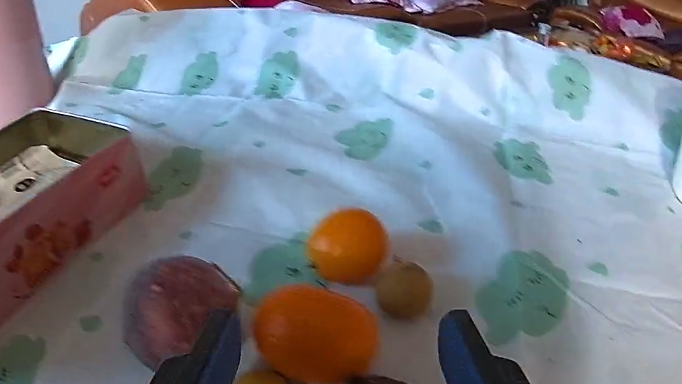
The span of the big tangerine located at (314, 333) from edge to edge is 5 cm.
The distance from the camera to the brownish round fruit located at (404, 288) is 19 cm.
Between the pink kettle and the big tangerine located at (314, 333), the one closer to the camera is the big tangerine.
